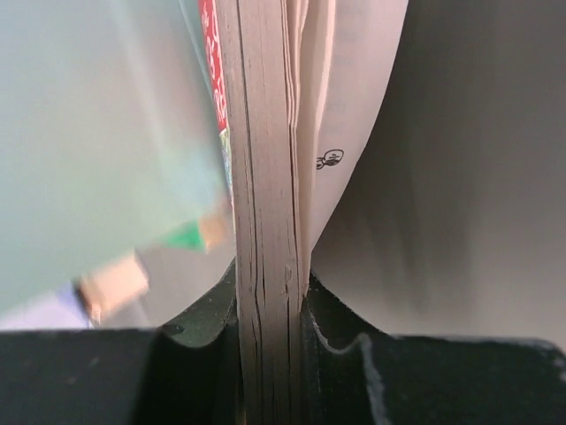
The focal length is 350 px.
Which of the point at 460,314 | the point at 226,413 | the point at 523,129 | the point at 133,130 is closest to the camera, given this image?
the point at 226,413

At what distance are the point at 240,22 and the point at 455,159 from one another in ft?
0.343

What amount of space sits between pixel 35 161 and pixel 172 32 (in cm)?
7.7

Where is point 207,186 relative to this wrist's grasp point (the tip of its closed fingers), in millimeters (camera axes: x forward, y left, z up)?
(12, 31, 34)

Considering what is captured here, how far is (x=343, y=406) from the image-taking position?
45 mm

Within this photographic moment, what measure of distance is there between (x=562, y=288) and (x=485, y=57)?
0.092 meters

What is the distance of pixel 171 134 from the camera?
0.153 m

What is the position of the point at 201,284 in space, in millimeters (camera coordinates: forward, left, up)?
(334, 79, -67)

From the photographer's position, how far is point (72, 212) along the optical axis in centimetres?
13.5

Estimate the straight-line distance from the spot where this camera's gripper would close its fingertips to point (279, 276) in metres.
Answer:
0.065

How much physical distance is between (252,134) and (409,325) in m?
0.155

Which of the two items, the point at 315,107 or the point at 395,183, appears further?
the point at 395,183

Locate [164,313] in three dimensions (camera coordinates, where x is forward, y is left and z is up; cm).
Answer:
(44.0, 15.2, -12.5)

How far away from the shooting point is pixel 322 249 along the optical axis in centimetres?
20.5

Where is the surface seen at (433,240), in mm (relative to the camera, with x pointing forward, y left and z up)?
(159, -70, -11)

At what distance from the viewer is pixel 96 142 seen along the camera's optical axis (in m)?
0.137

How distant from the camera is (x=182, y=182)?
156mm

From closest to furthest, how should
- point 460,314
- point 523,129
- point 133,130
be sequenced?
point 523,129 < point 133,130 < point 460,314

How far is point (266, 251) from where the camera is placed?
82 mm

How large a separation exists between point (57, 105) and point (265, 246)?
0.340 ft

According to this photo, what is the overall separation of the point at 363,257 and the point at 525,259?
7.4 centimetres

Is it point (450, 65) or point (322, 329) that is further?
point (450, 65)

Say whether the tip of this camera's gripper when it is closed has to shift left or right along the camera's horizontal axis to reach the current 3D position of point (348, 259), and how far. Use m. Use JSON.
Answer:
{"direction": "right", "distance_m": 0.041}

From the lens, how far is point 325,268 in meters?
0.210

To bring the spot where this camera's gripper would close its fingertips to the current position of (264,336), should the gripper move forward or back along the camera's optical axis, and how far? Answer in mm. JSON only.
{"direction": "back", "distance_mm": 64}

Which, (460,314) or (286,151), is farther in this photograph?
(460,314)

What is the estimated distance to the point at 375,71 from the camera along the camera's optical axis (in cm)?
11.6
